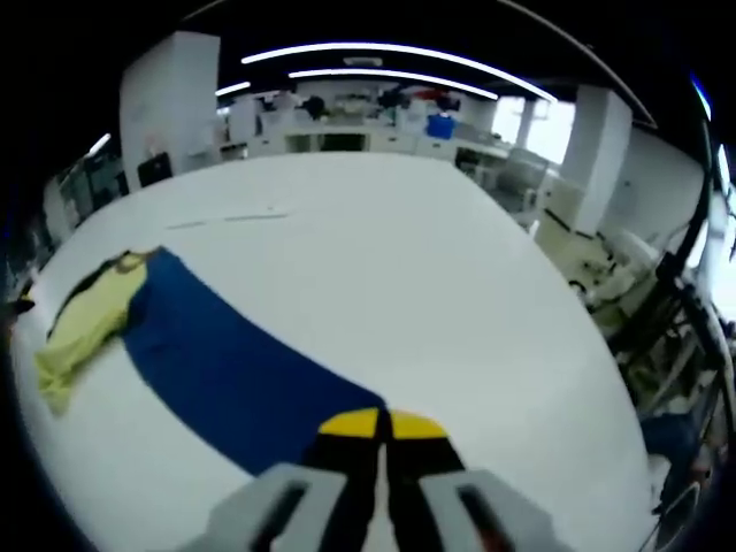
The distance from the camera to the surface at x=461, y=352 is 19.6 centimeters.
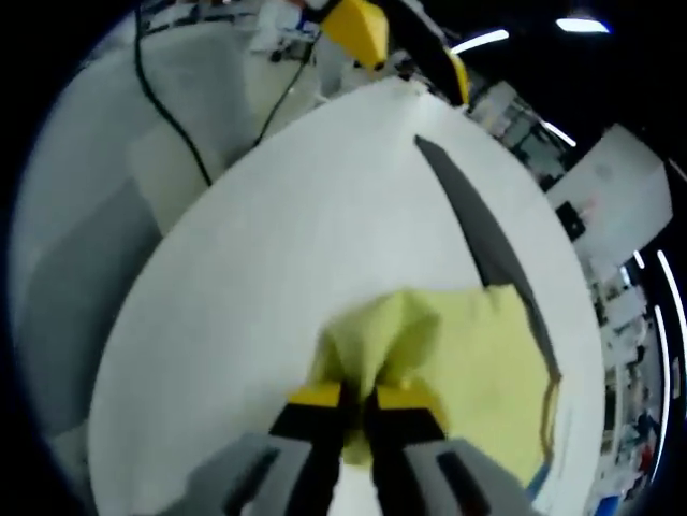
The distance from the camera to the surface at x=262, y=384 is 10.7 centimeters.
